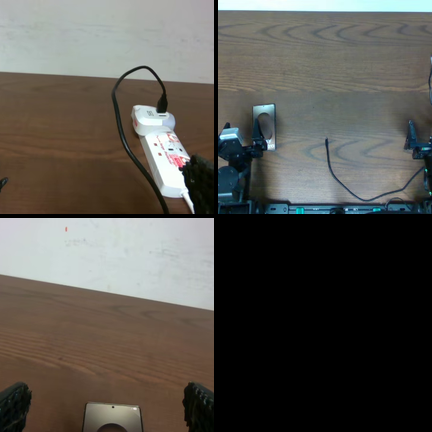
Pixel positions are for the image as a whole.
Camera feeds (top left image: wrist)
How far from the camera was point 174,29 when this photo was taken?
576 millimetres

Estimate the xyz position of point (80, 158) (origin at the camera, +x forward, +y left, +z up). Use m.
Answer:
(0.324, 0.045, -0.087)

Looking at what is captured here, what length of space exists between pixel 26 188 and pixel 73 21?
0.45 metres

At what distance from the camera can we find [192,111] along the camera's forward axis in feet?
1.67

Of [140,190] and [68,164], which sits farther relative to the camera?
[68,164]

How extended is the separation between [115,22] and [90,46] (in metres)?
0.10

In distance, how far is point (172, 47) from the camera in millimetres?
603

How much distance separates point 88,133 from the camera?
1.255 feet

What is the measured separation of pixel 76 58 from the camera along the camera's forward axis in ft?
1.93

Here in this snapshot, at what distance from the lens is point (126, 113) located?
1.506 feet

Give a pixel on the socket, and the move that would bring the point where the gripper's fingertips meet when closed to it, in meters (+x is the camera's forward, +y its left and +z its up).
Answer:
[167,160], offset (0.220, -0.104, -0.049)

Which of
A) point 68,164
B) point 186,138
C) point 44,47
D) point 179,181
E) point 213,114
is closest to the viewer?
point 179,181

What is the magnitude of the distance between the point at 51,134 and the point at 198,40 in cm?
50.8

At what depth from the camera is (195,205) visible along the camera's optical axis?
0.308 feet

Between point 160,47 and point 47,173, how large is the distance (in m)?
0.49

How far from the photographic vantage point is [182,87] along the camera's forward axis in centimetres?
63.0

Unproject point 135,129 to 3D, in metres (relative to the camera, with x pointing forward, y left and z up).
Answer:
(0.372, -0.052, -0.043)

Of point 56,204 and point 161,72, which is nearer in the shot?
point 56,204
